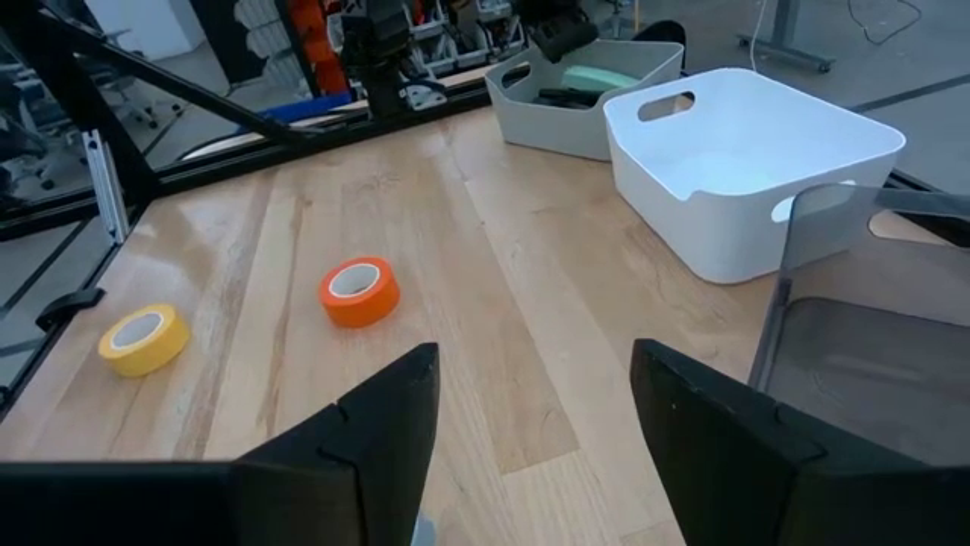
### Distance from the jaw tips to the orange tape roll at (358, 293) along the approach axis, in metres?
0.257 m

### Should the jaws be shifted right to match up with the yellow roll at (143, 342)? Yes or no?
no

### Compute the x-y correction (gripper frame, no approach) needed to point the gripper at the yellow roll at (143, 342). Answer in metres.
0.286 m left, then 0.132 m down

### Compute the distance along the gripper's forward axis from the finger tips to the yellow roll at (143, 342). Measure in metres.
0.248 m

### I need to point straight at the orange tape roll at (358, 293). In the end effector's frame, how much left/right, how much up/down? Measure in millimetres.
110 mm left, then 93 mm down

